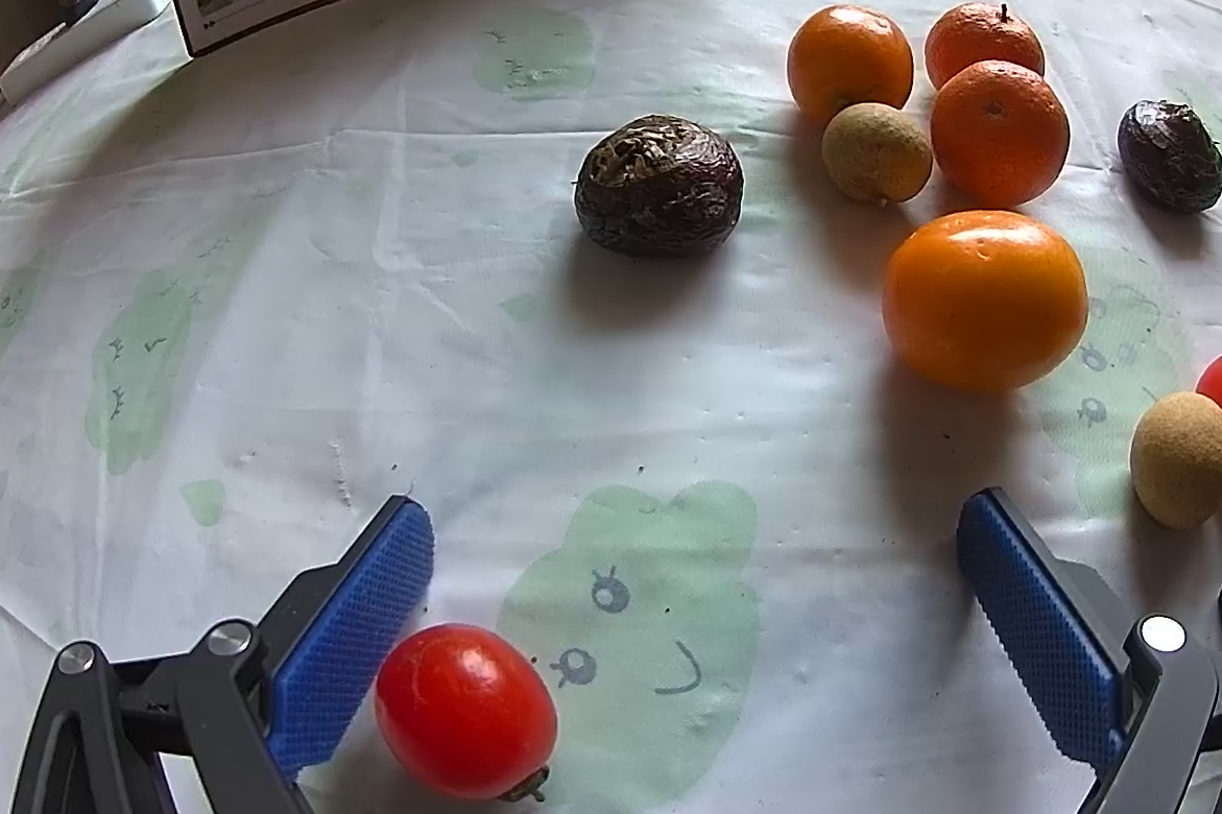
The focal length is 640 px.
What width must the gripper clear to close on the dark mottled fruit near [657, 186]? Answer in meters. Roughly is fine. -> That'd be about 0.04 m.
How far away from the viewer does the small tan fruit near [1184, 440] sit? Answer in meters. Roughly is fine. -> 0.10 m.
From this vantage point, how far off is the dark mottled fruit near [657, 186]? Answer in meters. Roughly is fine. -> The dark mottled fruit near [657, 186] sits about 0.14 m away.
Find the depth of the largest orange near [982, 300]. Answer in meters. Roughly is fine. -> The largest orange near [982, 300] sits about 0.11 m away.
